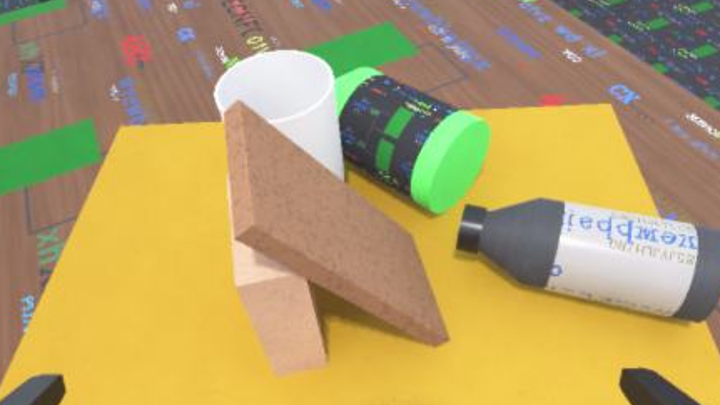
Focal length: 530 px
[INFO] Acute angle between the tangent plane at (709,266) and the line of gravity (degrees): 60
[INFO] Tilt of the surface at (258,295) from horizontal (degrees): 90
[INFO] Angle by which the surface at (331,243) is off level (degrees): 56
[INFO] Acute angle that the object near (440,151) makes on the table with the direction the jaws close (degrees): 44
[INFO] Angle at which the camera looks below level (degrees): 47
